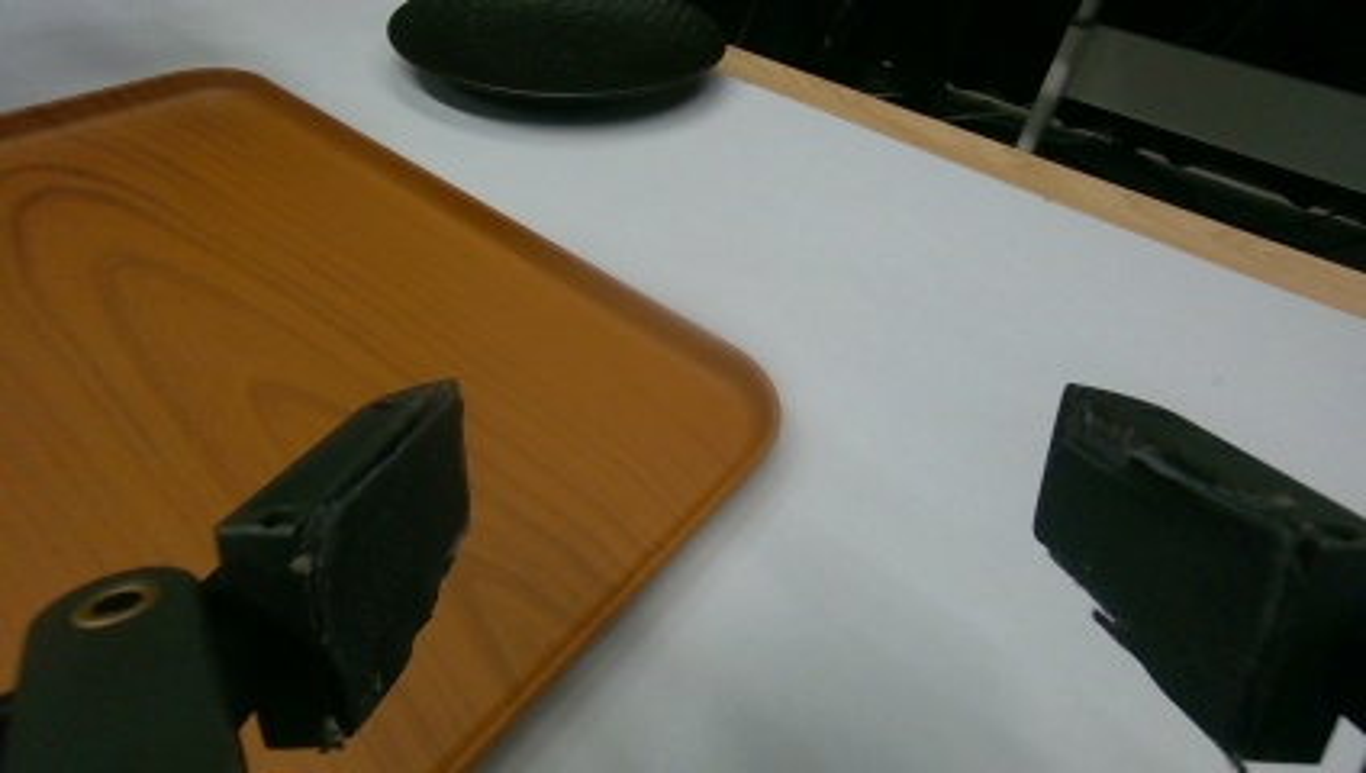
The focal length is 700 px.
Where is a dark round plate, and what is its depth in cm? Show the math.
Position in the image: (562, 49)
Opposite edges: (397, 49), (723, 49)
Span in the image = 723 - 397 = 326 px
Physical span ~ 19.4 cm
Distance = focal length * physical span / span in the image = 700 * 19.4 / 326 = 41.7 cm
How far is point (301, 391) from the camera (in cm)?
23.8
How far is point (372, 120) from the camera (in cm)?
37.9
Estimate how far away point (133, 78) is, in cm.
39.3
